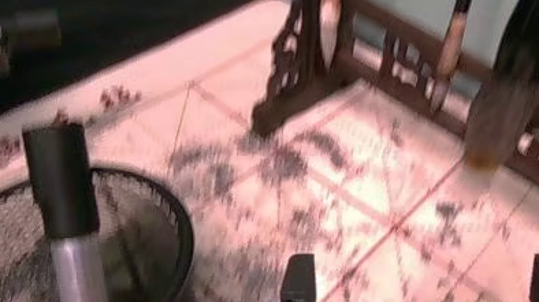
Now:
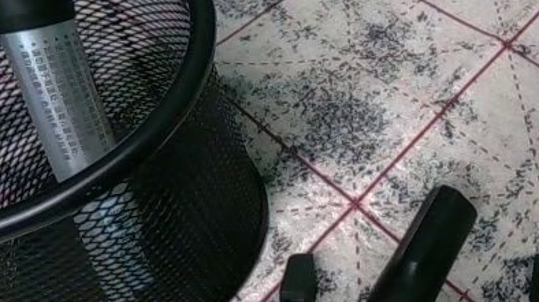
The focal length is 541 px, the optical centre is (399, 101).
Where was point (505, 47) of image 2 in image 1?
[393, 228]
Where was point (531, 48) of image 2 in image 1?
[412, 230]
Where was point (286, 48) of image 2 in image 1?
[230, 226]
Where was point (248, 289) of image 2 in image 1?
out of view
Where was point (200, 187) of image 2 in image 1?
out of view
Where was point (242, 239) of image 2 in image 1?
out of view
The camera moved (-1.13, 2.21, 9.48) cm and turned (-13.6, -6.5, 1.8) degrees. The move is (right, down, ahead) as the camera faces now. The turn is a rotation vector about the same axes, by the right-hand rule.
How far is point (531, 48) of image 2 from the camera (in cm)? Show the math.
Same point in image 1: (412, 230)
Lens distortion: small
Corrected for the turn = (412, 230) rotated by (13.6, 6.5, -1.8) degrees = (475, 98)
Shift in x = 475 - 531 = -56 px
Pixels from centre = 475 - 399 = 76 px
Depth = (focal length · move right - pixels from centre · move ahead) / shift = (541 · (-1.13) - 76 · 9.48) / (-56) = (-611.33 - 720.48) / (-56) = -1331.81 / (-56) = 23.8 cm
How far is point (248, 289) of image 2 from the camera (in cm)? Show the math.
Same point in image 1: out of view, so can't triangulate
Estimated depth ≈ 17.5 cm
